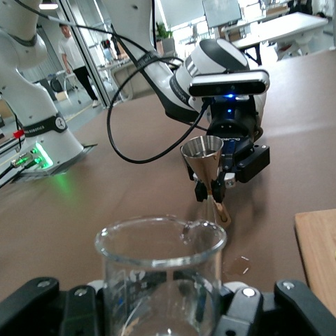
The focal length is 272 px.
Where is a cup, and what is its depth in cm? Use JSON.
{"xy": [159, 270], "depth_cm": 9.9}
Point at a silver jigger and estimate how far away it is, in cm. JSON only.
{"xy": [202, 157], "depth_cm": 32.3}
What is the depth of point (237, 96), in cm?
38.5
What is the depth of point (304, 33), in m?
2.208
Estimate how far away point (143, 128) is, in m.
0.955
